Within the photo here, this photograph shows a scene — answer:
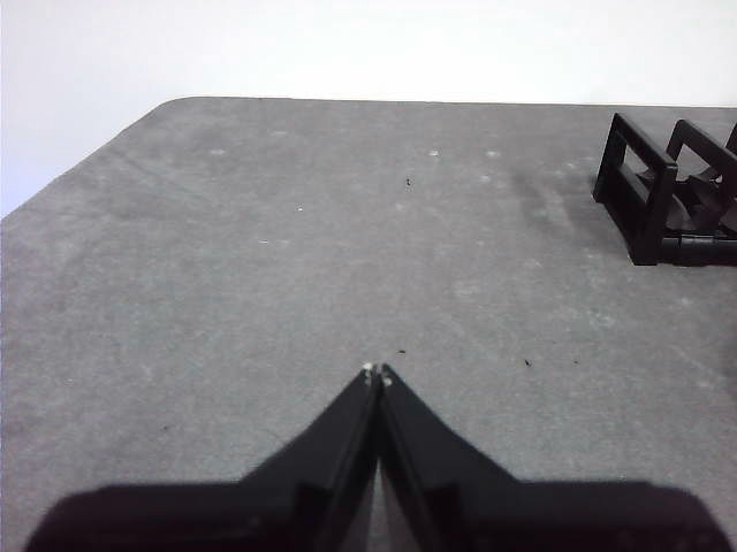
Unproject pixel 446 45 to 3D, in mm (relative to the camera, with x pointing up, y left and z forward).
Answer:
(312, -93, 706)

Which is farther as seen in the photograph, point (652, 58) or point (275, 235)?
point (652, 58)

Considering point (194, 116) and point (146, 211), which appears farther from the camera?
point (194, 116)

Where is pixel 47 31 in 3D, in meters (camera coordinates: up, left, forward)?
(0.330, 0.442, 0.702)

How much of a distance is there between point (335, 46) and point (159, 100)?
26.7 centimetres

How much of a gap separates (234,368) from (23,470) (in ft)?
0.35

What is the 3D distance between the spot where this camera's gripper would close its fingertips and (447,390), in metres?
0.17

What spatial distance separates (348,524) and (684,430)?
0.795 feet

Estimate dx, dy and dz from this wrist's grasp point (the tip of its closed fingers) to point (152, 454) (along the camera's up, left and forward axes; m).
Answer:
(-0.059, 0.108, 0.120)

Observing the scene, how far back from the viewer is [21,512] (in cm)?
22.7

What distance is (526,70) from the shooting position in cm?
71.8

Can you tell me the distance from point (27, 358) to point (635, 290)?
15.36 inches

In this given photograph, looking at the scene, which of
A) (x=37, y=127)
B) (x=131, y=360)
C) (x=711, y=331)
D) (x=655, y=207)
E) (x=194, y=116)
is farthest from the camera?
(x=37, y=127)

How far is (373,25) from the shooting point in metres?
0.70

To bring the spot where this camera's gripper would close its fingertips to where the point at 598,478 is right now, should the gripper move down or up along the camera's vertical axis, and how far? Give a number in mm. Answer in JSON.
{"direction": "down", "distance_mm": 67}

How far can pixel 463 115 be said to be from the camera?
27.17 inches

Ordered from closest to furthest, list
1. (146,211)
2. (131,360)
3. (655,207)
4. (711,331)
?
1. (131,360)
2. (711,331)
3. (655,207)
4. (146,211)

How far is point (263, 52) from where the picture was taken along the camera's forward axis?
72.0 cm

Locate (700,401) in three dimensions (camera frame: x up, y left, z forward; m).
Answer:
(-0.067, -0.174, 0.282)

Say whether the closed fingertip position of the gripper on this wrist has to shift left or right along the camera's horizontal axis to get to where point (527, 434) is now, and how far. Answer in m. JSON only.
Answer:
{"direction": "right", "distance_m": 0.076}

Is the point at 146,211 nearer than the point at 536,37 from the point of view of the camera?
Yes

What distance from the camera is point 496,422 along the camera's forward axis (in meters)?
0.27

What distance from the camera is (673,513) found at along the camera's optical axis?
53 mm

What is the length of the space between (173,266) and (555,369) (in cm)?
27.3

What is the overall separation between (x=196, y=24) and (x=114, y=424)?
0.61 meters

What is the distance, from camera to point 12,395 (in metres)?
0.28

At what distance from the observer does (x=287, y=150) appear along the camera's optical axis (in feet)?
1.91
